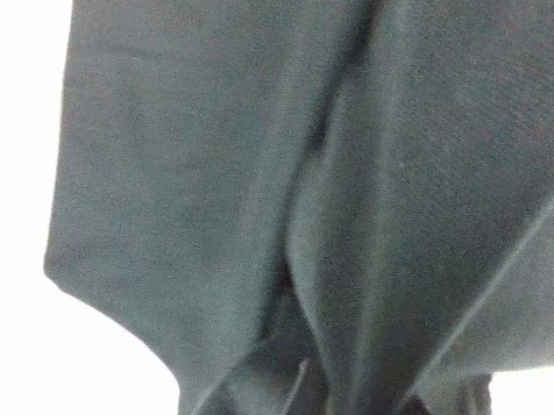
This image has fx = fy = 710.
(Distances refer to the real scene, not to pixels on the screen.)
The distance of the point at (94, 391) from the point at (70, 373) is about 16 millimetres.
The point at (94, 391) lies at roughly 350 millimetres from the camera.
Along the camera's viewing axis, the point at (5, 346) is 369 millimetres out.
